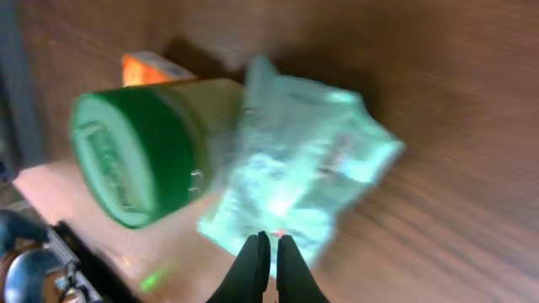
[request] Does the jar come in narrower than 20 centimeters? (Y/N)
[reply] Y
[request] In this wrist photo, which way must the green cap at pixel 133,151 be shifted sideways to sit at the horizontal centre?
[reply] right
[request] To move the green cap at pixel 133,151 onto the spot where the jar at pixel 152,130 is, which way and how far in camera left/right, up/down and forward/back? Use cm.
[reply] 0.8 right, then 0.8 up, then 0.1 forward
